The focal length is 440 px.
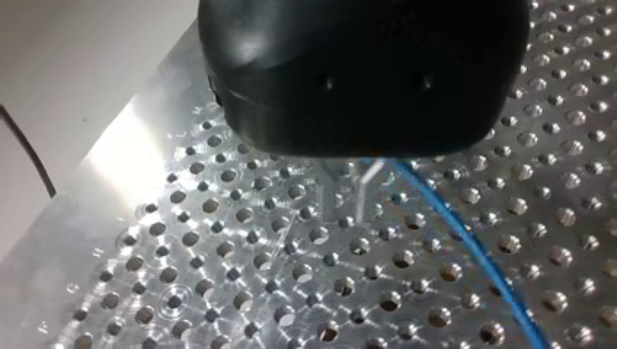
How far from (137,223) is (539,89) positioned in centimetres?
22.3

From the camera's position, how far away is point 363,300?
0.617 feet

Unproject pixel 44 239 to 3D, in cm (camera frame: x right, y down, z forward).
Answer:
(-13.9, 2.9, 23.1)

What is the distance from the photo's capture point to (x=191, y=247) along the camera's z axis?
0.704 feet

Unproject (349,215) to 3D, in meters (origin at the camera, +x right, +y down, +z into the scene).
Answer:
(0.018, 0.015, 0.212)

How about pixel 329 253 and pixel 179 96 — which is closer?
pixel 329 253

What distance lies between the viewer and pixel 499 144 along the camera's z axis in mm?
221

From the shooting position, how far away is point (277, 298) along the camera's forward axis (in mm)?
194

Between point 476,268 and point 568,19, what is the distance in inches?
6.82

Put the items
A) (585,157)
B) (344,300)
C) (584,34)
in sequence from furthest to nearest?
(584,34)
(585,157)
(344,300)

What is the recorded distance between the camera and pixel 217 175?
0.24 m

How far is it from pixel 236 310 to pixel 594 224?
159 mm

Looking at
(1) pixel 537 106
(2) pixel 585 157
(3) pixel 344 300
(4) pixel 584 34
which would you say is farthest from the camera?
(4) pixel 584 34

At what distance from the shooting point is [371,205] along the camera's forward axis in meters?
0.21

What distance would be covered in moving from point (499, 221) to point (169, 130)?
187 mm

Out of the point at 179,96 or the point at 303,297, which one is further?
the point at 179,96

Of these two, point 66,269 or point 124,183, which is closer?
point 66,269

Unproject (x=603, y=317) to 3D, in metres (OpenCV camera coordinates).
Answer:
(0.112, 0.051, 0.170)

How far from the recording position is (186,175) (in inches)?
9.50

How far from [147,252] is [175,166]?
0.05 m

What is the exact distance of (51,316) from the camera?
0.673ft

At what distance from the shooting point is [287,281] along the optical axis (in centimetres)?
19.8

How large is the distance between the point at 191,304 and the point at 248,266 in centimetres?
3.0
